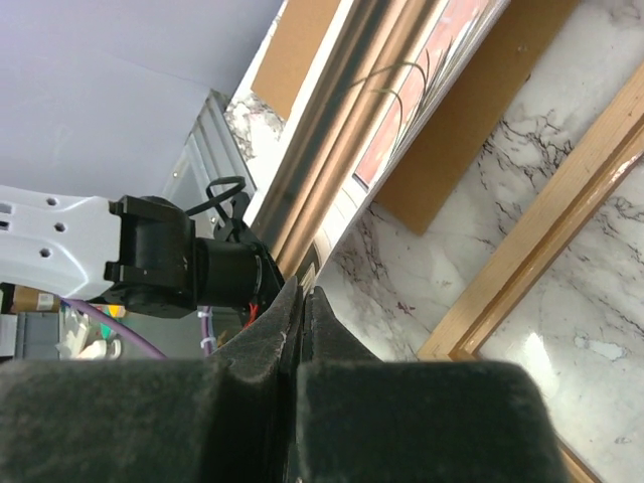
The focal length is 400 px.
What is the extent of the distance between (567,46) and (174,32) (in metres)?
0.438

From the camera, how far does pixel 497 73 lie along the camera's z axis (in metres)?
0.233

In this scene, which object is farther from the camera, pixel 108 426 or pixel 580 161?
pixel 580 161

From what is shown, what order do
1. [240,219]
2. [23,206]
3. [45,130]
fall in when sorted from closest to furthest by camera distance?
[23,206]
[240,219]
[45,130]

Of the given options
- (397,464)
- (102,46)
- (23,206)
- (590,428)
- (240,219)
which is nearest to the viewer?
(397,464)

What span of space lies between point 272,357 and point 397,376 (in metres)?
0.053

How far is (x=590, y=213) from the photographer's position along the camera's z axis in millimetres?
186

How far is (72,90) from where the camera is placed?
0.478 metres

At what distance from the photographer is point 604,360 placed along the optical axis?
176 mm

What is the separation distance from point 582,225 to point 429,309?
9.7cm

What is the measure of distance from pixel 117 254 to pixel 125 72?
32.9 centimetres

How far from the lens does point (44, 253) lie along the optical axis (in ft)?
0.810

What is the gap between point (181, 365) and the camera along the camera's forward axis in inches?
1.36

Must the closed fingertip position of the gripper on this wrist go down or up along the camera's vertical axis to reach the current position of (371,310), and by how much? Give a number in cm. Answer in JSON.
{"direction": "down", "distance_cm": 2.8}

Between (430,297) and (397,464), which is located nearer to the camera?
(397,464)

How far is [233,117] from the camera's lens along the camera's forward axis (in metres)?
0.487

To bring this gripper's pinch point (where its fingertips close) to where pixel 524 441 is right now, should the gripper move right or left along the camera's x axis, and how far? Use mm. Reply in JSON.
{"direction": "right", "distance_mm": 21}

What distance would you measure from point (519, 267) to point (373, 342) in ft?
0.387

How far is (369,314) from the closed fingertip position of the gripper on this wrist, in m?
0.142

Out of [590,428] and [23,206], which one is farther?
[23,206]

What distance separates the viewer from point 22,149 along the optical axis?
50.4 centimetres

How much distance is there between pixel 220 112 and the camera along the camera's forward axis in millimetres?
522

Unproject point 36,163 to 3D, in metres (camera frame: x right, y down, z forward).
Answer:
(-0.388, -0.109, 0.524)

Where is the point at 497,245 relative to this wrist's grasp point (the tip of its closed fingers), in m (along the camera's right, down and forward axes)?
(0.103, -0.019, 0.072)

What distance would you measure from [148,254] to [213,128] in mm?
294

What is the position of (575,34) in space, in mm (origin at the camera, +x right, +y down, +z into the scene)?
(132, -110, 205)

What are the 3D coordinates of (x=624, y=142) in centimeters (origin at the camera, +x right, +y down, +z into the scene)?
(13.2, -4.5, 17.1)
